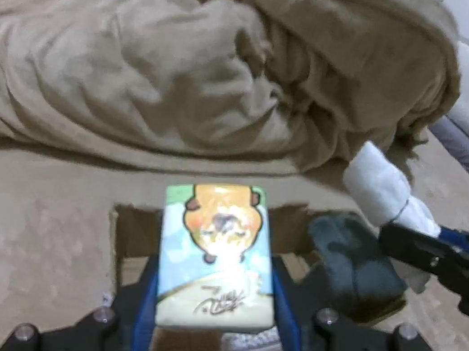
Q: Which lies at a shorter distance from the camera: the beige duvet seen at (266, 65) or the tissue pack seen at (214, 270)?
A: The tissue pack
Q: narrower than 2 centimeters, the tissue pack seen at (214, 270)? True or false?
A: False
